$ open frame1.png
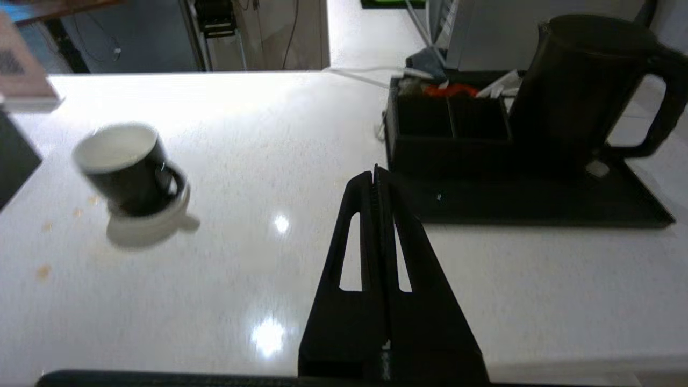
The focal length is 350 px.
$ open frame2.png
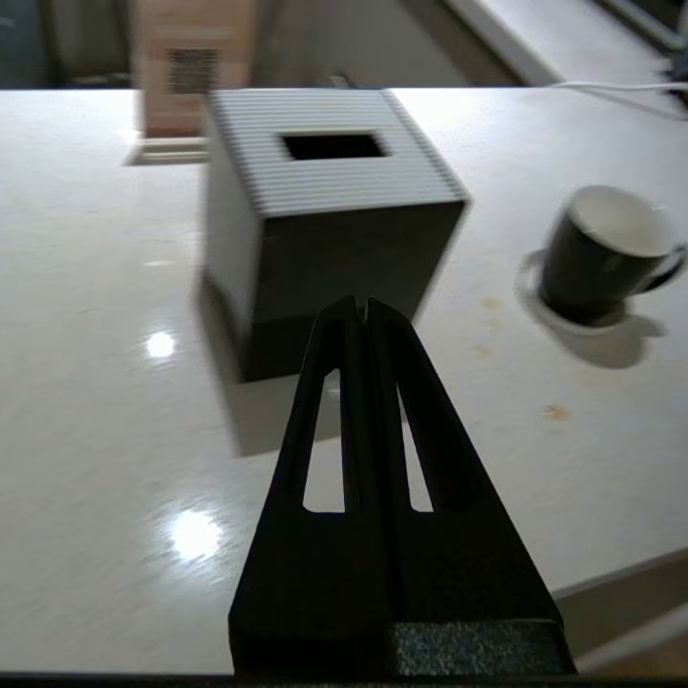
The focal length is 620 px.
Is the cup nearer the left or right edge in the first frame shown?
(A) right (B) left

(B) left

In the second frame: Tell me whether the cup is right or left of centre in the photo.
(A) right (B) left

(A) right

